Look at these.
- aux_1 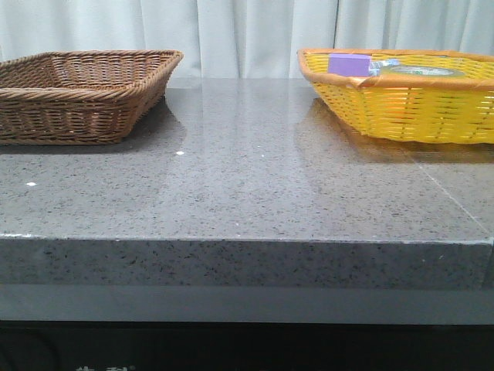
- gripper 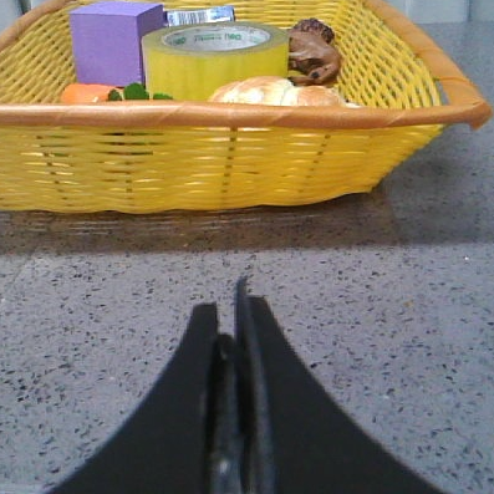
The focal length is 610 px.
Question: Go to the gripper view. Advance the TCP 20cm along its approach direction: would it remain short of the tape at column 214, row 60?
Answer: yes

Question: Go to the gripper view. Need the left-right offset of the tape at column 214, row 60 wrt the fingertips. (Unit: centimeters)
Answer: 0.9 left

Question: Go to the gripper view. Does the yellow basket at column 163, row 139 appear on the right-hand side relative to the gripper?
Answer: no

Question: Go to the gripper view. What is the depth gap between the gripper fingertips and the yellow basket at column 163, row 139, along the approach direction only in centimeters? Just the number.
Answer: 15.5

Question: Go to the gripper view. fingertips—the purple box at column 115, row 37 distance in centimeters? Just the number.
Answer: 41.5

